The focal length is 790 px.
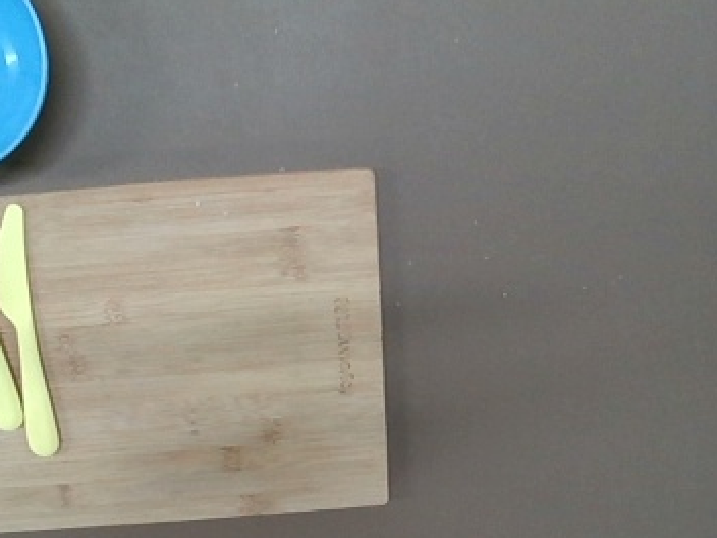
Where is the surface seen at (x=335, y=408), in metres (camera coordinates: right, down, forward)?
(-0.017, 0.098, 0.547)

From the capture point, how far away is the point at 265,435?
0.543 meters

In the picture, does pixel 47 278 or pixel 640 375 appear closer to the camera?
pixel 47 278

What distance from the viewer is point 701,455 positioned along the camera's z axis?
59.5cm

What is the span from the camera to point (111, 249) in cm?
51.2

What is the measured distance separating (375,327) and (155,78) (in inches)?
8.57

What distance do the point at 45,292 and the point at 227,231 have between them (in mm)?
128

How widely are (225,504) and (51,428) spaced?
0.133 meters

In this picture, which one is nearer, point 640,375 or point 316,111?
point 316,111

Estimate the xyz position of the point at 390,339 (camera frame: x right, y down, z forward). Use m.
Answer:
(0.021, 0.050, 0.555)

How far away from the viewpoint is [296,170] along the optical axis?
1.744 feet

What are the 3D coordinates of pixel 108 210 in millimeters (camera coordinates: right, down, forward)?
(-163, -38, 509)

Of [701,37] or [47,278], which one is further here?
[701,37]

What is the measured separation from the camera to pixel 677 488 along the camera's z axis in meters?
0.597

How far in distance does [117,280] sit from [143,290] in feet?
0.061

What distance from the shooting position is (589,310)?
56.9cm

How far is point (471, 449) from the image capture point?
574mm

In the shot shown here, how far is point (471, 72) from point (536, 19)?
0.170 ft

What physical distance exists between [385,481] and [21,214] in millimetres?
310

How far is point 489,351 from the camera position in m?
0.565

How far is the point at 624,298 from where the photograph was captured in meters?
0.571
